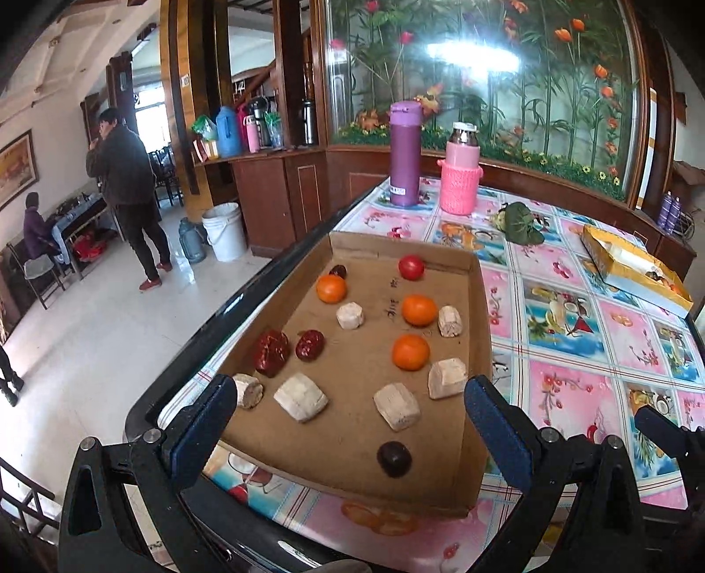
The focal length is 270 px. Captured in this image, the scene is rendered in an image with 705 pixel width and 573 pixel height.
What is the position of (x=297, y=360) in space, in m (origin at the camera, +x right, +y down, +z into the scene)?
(-0.050, 0.059, 0.246)

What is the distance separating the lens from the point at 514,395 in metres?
0.201

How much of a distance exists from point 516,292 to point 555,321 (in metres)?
0.067

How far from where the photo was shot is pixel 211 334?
0.277m

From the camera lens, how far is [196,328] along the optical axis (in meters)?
1.339

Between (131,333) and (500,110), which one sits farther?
(131,333)

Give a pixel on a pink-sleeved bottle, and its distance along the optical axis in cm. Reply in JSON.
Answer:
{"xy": [460, 176], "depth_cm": 44.5}

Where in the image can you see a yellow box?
[634,268]

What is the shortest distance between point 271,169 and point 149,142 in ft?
10.813

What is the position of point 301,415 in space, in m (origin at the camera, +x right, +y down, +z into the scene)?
(-0.036, 0.086, 0.181)

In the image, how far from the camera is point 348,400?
0.692 feet

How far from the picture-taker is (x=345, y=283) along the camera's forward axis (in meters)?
0.304

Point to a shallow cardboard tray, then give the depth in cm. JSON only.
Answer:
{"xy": [477, 308], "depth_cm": 26.3}

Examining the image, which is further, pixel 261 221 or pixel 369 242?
pixel 261 221

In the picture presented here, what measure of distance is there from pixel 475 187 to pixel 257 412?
0.517 metres

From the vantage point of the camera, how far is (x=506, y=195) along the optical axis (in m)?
0.556

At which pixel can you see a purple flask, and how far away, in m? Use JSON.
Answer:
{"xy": [404, 155], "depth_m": 0.473}

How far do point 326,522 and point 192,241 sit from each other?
2.063 meters

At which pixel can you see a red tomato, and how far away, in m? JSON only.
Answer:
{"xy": [411, 266], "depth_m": 0.322}

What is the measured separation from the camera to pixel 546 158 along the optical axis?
0.979 meters

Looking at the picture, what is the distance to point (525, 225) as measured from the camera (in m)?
0.409

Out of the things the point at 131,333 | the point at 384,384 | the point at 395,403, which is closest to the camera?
the point at 395,403
